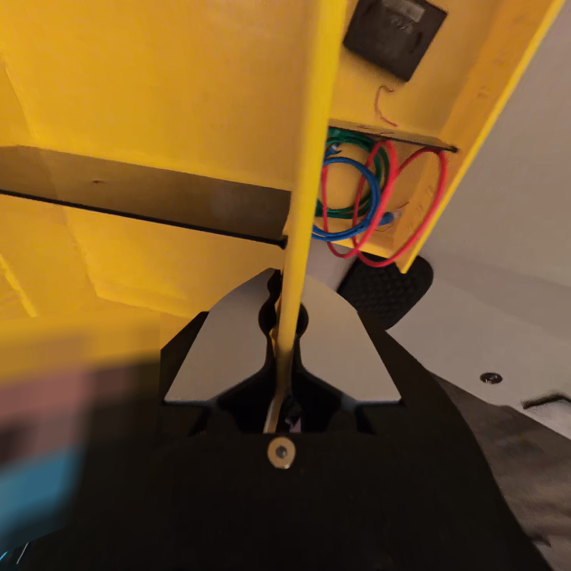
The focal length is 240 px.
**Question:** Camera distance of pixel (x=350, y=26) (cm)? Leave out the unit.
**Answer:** 24.5

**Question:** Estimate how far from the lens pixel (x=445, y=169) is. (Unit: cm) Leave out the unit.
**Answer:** 22.5

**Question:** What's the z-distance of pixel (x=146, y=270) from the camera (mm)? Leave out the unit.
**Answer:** 203

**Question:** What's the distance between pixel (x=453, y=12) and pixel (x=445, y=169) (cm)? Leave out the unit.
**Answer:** 16.0

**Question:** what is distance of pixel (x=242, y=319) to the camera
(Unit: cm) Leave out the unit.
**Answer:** 9.2

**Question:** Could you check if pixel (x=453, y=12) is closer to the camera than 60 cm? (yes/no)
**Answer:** Yes.

